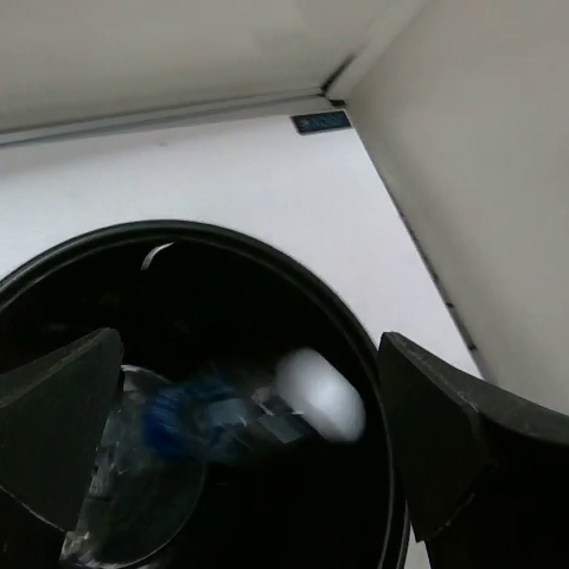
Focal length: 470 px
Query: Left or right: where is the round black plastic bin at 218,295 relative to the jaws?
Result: left
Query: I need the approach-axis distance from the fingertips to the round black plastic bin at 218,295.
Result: 10.2cm
